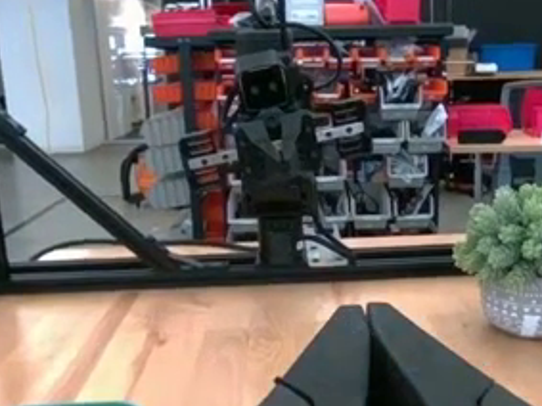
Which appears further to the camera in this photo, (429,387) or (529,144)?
(529,144)

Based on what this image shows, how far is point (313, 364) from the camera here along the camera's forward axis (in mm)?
78

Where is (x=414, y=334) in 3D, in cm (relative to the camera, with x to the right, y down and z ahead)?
(2.1, 1.9, 8.7)

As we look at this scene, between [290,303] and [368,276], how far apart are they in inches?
4.67

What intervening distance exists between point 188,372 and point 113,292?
9.47 inches

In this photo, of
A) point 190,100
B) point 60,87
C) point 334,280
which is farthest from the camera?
point 60,87

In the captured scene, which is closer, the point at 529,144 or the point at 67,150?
the point at 529,144

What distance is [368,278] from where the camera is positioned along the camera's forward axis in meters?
0.762

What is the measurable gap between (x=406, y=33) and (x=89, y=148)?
3.693 meters

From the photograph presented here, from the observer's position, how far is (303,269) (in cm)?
76.7

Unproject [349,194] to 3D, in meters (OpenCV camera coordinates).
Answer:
(0.316, -0.033, 2.477)

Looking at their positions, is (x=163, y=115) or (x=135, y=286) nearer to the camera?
(x=135, y=286)

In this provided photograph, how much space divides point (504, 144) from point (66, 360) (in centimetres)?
206.9

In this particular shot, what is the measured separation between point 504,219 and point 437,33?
6.061 feet

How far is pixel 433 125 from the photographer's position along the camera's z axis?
2313mm

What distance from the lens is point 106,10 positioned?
17.220 feet

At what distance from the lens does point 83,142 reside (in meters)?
5.271

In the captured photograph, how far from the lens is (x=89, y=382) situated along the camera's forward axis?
0.552 metres

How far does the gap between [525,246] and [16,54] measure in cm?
532.8

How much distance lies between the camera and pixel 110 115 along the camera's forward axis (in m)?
5.420

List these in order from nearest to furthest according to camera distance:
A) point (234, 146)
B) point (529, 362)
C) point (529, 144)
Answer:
point (529, 362) → point (234, 146) → point (529, 144)

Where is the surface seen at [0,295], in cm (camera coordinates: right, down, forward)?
(-33.1, 11.5, 77.5)

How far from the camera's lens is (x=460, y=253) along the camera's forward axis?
60.4 cm
